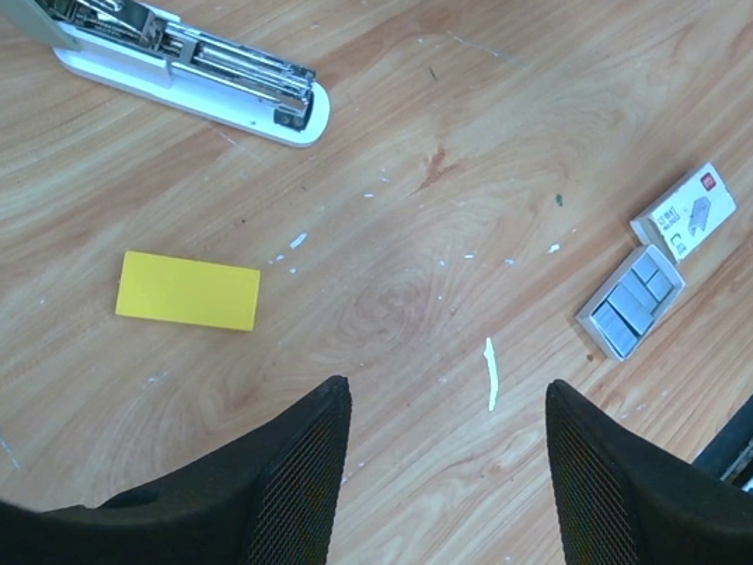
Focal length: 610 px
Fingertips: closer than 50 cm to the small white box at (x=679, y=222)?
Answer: Yes
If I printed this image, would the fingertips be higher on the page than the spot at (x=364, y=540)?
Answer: Yes
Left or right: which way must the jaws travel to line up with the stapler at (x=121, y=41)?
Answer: left
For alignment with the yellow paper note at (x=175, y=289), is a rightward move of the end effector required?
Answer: No
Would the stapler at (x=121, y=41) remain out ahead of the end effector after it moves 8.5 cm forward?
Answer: Yes
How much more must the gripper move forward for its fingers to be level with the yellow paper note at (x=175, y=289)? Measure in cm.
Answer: 7.2
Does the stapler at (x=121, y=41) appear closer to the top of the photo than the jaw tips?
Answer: Yes
